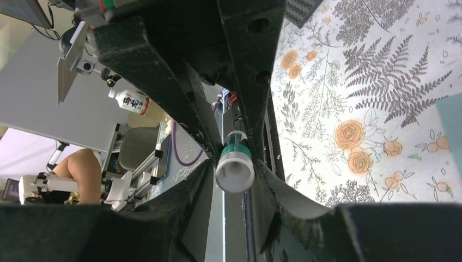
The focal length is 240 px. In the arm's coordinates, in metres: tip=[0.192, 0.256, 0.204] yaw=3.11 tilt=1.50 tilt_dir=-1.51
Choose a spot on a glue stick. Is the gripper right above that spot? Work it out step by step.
Glue stick: pixel (235, 173)
Spot straight below the gripper: (232, 162)
Gap right in the picture ≈ 0.021 m
Gap up in the picture ≈ -0.019 m
Picture right, in the arm's axes = (cos(yaw), sin(yaw)) = (cos(3.11), sin(3.11)) = (-1.000, 0.032)
Picture up, in the arm's axes = (-sin(yaw), cos(yaw)) = (-0.032, -1.000)
Move = gap right × picture right + gap up × picture up = 0.021 × (-1.000, 0.032) + (-0.019) × (-0.032, -1.000) = (-0.020, 0.020) m
Goal = tip + move = (0.192, 0.256) + (-0.020, 0.020) = (0.172, 0.276) m
Length of the move = √((-0.020)² + 0.020²) = 0.028 m
Lined up (within 0.02 m)? 0.028 ≥ 0.02, so no
